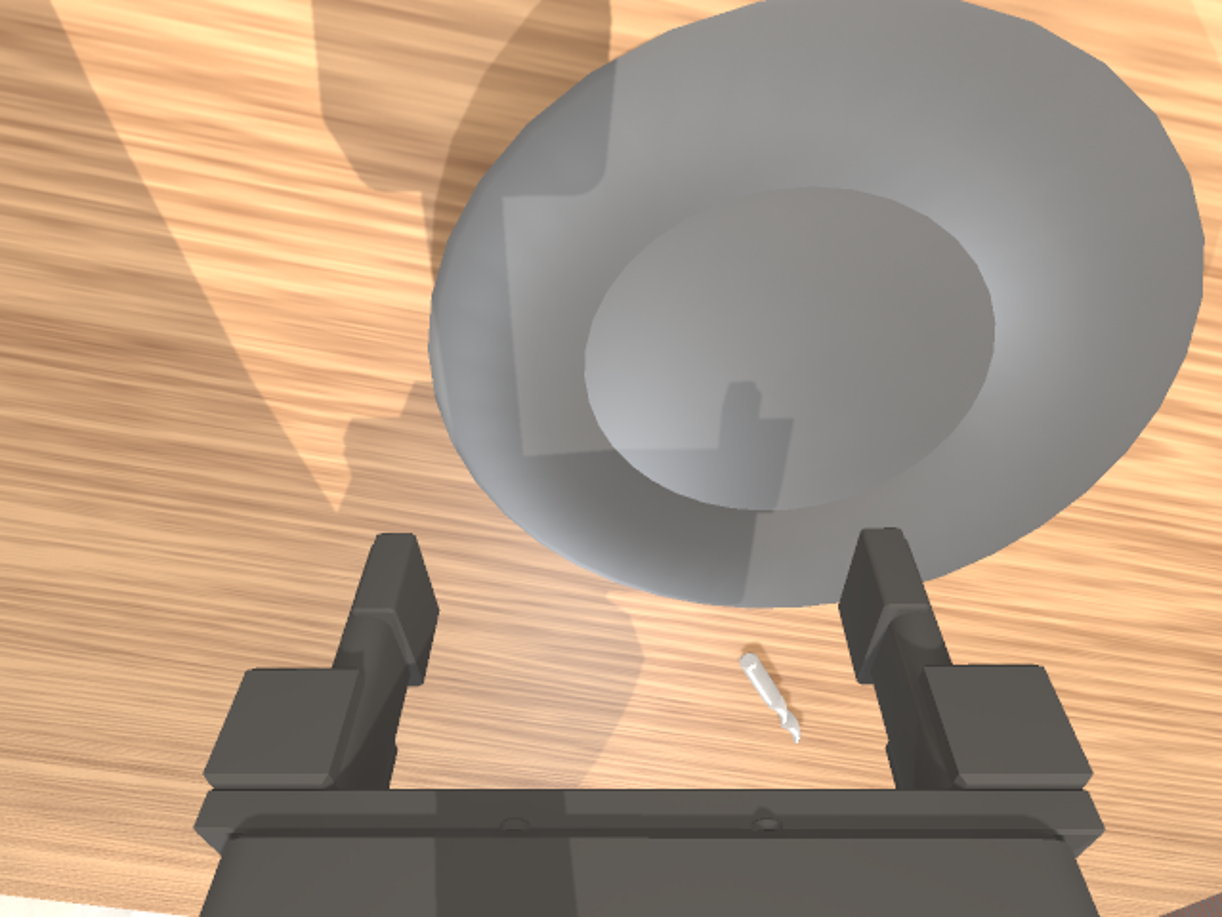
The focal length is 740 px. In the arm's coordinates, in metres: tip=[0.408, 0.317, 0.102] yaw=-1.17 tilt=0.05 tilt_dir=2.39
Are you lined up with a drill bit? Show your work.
Drill bit: at (770, 692)
Going straight down, the gripper lands at: (650, 266)
Offset right in the image ≈ 0.066 m
Offset up in the image ≈ -0.252 m
Image right, in the arm's axes = (cos(yaw), sin(yaw)) = (cos(-1.17), sin(-1.17)) = (0.390, -0.921)
Image up, in the arm's axes = (-sin(yaw), cos(yaw)) = (0.921, 0.390)
Move = offset right × image right + offset up × image up = 0.066 × (0.390, -0.921) + (-0.252) × (0.921, 0.390) = (-0.206, -0.159) m
Goal = tip + move = (0.408, 0.317) + (-0.206, -0.159) = (0.202, 0.158) m
Length of the move = √((-0.206)² + (-0.159)²) = 0.260 m
Lined up (within 0.02 m)? 0.260 ≥ 0.02, so no
